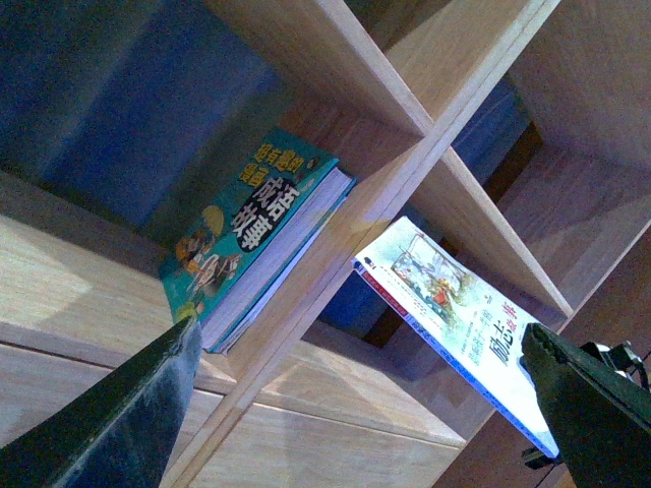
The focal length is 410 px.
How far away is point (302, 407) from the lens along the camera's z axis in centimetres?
50.2

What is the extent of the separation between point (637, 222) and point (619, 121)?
0.207 m

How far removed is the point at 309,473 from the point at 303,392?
14.6cm

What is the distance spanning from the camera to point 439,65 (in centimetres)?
42.8

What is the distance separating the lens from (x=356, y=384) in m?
0.687

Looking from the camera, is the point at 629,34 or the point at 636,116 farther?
the point at 636,116

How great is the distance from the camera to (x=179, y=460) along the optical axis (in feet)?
1.425

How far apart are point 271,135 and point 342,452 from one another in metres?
0.463

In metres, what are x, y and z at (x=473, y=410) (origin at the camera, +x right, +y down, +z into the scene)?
(0.317, 0.343, 0.859)

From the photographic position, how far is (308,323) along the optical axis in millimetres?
439

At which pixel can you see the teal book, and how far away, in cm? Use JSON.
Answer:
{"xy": [244, 240], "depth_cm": 44.1}

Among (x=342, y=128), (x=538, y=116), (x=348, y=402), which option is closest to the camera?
(x=342, y=128)

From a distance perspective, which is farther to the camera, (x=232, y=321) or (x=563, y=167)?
(x=563, y=167)

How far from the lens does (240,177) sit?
0.525m

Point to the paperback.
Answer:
(457,320)

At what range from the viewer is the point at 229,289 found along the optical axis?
1.375 feet

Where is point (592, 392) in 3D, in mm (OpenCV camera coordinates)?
(52, 28, 78)

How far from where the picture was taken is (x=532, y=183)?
949mm

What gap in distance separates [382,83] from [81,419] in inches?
13.55
